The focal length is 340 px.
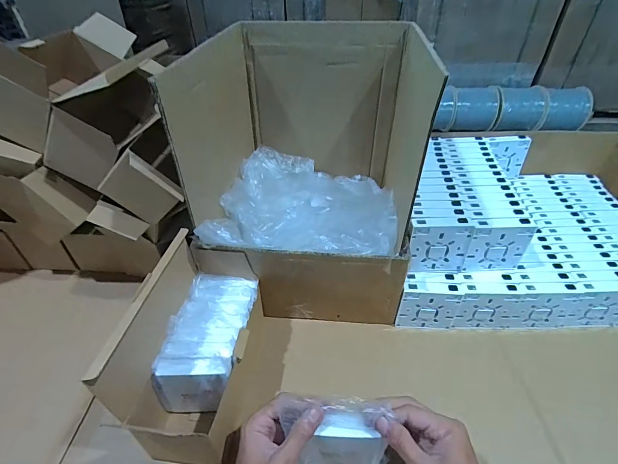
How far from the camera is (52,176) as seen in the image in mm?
520

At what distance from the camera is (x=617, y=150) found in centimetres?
70.3

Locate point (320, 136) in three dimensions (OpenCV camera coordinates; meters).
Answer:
(0.022, -0.187, 0.669)

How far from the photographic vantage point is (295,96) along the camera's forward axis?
632mm

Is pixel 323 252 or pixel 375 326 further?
pixel 375 326

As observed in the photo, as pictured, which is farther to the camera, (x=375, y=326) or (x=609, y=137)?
(x=609, y=137)

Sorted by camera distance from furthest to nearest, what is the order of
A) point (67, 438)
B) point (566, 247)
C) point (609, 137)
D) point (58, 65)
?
point (609, 137)
point (58, 65)
point (566, 247)
point (67, 438)

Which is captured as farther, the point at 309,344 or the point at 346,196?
the point at 346,196

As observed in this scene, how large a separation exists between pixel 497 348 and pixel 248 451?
39.9 centimetres

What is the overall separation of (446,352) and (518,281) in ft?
0.500

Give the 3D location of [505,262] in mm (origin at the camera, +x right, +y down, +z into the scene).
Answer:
(299, 46, 518)

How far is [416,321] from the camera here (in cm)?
54.0

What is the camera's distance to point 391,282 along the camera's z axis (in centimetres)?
48.3

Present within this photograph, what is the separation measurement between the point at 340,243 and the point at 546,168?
1.840ft

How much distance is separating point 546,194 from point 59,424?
894mm

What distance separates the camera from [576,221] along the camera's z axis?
619 millimetres

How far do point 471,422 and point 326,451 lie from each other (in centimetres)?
20.2

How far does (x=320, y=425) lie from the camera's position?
0.353 metres

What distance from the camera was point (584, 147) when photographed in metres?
0.710

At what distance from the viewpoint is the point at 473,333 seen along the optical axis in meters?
0.545

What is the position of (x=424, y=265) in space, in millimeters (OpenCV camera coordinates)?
(177, 51, 523)

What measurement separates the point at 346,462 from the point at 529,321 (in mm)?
361

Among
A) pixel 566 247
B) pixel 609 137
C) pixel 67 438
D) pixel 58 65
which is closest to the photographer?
pixel 67 438
